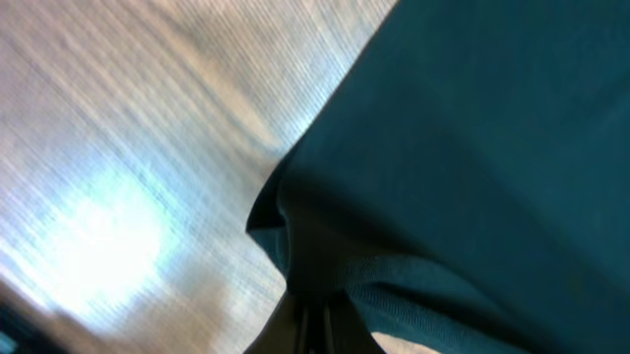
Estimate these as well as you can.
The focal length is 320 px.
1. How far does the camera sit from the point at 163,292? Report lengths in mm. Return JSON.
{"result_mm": 220}
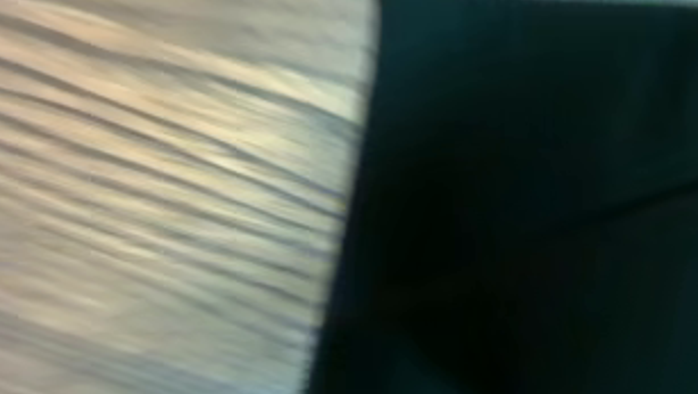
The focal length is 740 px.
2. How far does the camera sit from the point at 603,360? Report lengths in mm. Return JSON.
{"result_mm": 157}
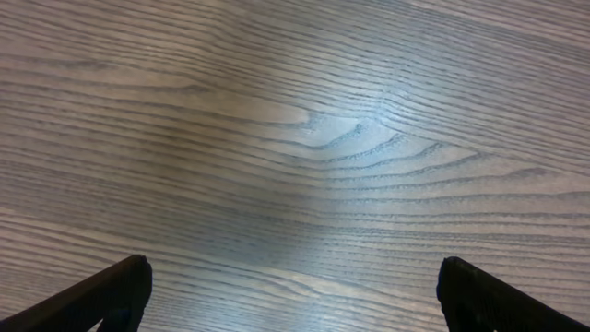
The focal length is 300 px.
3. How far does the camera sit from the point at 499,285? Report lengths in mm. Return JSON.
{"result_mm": 73}
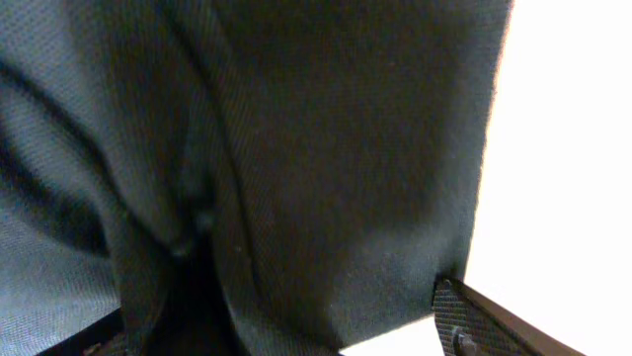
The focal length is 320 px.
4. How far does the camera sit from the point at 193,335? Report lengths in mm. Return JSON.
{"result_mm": 71}
